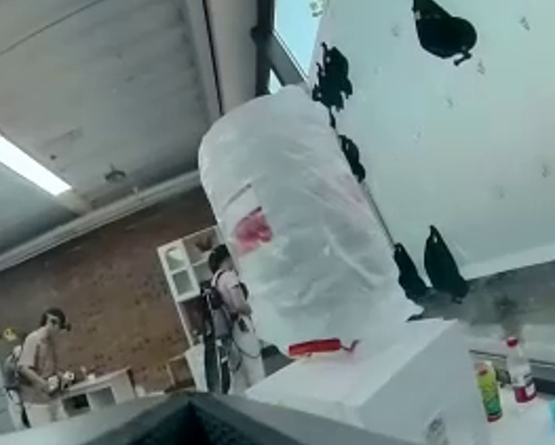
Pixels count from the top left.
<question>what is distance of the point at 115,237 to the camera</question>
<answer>It's 3.707m away.</answer>
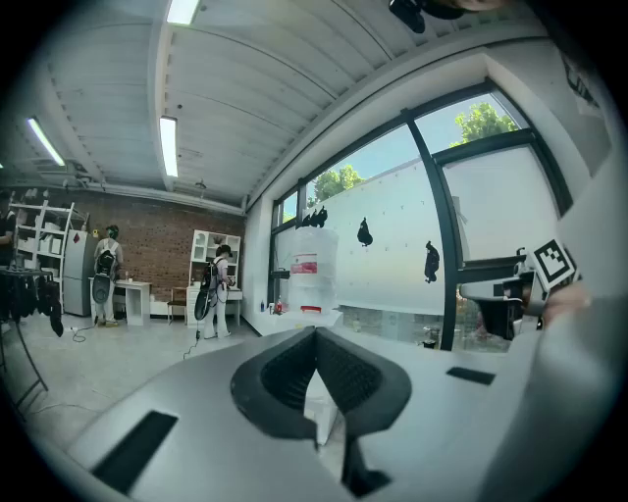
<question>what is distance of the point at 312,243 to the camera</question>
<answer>It's 0.755m away.</answer>
